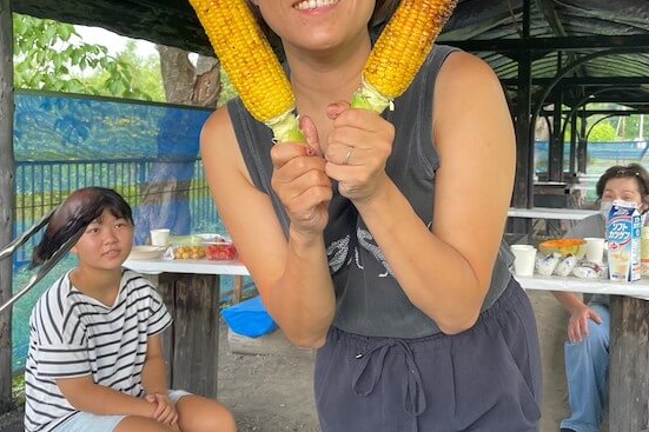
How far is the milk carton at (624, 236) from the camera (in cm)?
315.8
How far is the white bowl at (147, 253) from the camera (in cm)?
378.5
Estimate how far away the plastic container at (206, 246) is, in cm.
385.7
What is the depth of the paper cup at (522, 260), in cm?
338.3
